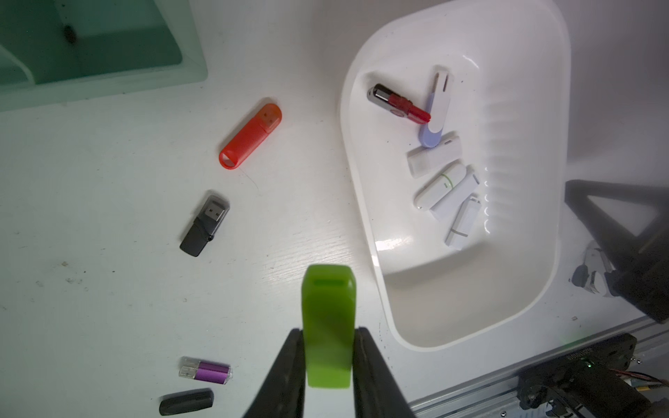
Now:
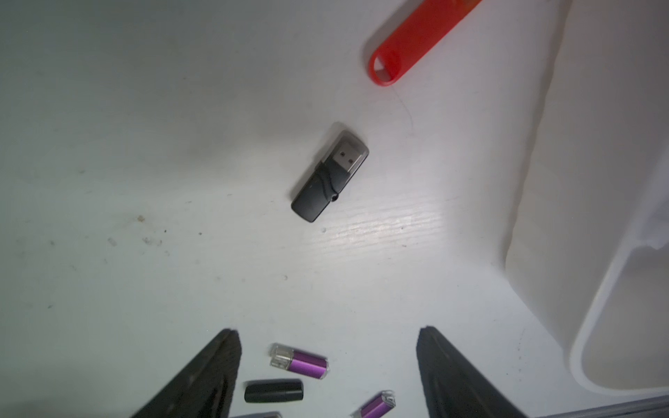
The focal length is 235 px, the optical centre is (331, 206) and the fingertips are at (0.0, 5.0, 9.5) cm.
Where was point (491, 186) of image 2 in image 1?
[322, 223]
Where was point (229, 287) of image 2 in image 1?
[139, 311]
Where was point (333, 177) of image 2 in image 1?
[206, 225]
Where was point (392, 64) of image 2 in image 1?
[232, 158]
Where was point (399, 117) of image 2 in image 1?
[248, 185]
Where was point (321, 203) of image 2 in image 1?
[201, 243]
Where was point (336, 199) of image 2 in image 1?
[211, 239]
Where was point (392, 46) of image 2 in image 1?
[231, 147]
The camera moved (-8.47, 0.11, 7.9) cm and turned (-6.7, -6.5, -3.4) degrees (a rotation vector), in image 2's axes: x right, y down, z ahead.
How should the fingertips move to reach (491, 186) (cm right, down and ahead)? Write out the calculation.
Same point in image 1: (322, 223)
Lens distortion: small
Without the rotation = (322, 223) rotated by (6.7, 6.5, 3.4) degrees = (349, 196)
Disparity in x = 349 - 491 = -142 px
Pixels from centre = 349 - 331 = 18 px
Depth = (focal length * move right - pixels from centre * move ahead) / disparity = (235 * (-8.47) - 18 * 7.9) / (-142) = (-1990.45 - 142.2) / (-142) = -2132.65 / (-142) = 15.0 cm
Right of the camera = (x - centre x) * depth / focal length = (491 - 331) * 15.0 / 235 = 10.2 cm
Down from the camera = (y - centre y) * depth / focal length = (186 - 206) * 15.0 / 235 = -1.3 cm
From the fingertips = (right, down, depth) - fingertips = (10.2, -1.3, 15.0) - (0.0, 5.0, 9.5) = (10.2, -6.3, 5.5) cm
Between the fingers? no
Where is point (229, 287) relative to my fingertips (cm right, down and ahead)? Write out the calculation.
Same point in image 1: (139, 311)
Lens distortion: small
Without the rotation = (139, 311) rotated by (6.7, 6.5, 3.4) degrees = (182, 263)
Disparity in x = 182 - 229 = -47 px
Pixels from centre = 182 - 331 = -149 px
Depth = (focal length * move right - pixels from centre * move ahead) / disparity = (235 * (-8.47) - (-149) * 7.9) / (-47) = (-1990.45 - (-1177.1)) / (-47) = -813.35 / (-47) = 17.3 cm
Right of the camera ~ -7.5 cm
Down from the camera ~ 5.5 cm
From the fingertips = (right, down, depth) - fingertips = (-7.5, 5.5, 17.3) - (0.0, 5.0, 9.5) = (-7.5, 0.5, 7.8) cm
Between the fingers? no
